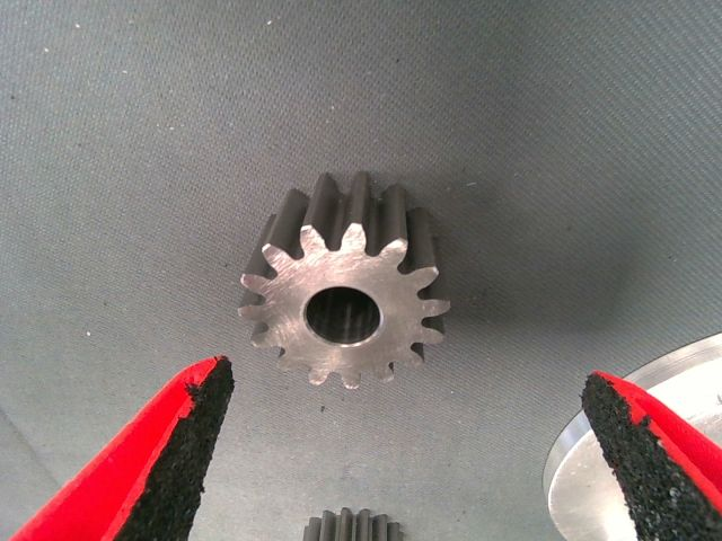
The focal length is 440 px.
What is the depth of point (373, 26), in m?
0.08
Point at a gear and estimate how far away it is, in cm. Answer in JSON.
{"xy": [342, 284], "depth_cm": 8.2}
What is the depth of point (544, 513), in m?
0.17
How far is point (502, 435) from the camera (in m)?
0.14
